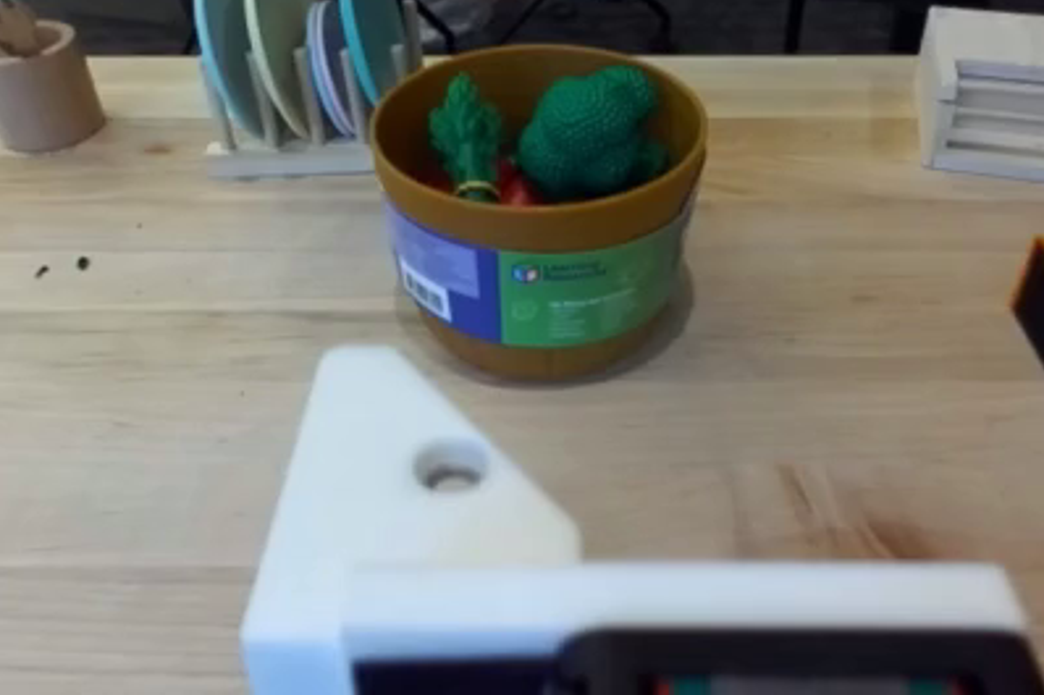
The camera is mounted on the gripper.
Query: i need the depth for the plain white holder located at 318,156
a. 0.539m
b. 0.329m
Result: a
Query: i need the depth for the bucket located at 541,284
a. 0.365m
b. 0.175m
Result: a
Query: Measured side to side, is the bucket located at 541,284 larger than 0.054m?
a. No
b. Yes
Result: b
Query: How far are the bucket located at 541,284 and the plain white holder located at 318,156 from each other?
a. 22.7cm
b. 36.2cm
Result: a
